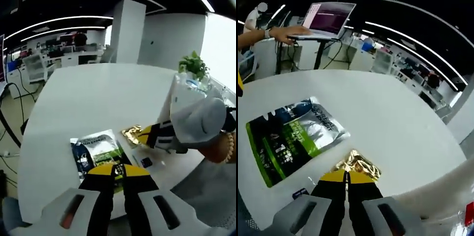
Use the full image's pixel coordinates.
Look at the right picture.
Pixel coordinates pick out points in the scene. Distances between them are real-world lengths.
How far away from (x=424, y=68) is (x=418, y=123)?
447.5 centimetres

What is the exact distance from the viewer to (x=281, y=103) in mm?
171

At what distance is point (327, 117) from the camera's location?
0.641 feet

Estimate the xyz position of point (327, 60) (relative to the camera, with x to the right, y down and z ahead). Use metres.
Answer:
(-0.852, -1.842, 2.839)

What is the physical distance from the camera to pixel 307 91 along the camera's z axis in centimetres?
23.1

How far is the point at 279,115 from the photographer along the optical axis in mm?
147

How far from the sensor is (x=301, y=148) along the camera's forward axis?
0.130 metres

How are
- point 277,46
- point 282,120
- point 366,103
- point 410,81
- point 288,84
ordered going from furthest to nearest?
point 410,81, point 277,46, point 366,103, point 288,84, point 282,120

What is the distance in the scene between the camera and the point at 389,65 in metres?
1.578

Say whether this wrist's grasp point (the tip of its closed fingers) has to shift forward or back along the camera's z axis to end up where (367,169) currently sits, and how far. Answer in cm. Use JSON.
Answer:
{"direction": "forward", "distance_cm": 2.6}

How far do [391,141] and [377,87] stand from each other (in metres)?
0.297

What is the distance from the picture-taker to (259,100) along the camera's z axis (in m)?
0.149

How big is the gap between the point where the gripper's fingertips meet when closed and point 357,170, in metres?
0.026

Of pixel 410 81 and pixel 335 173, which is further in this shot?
pixel 410 81

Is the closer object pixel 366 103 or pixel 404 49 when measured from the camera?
pixel 366 103

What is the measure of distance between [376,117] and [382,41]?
529.9 centimetres

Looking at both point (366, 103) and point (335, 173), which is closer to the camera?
point (335, 173)

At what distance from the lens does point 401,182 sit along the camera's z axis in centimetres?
15.5

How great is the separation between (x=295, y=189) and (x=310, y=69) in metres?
1.960

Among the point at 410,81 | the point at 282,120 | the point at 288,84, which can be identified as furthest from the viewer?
the point at 410,81

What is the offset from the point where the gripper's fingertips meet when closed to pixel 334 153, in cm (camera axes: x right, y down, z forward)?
(-3.4, -0.8, 2.5)

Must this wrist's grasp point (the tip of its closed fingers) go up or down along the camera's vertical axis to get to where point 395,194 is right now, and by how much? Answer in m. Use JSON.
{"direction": "down", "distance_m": 0.067}

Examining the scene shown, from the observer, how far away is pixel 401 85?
0.789 meters

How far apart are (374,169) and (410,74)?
2.630 m

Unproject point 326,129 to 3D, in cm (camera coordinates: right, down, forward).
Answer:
(-5.1, 2.0, 17.5)

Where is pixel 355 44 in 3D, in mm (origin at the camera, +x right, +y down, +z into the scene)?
(38, -2092, 2421)

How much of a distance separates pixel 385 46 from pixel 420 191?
5.395 meters
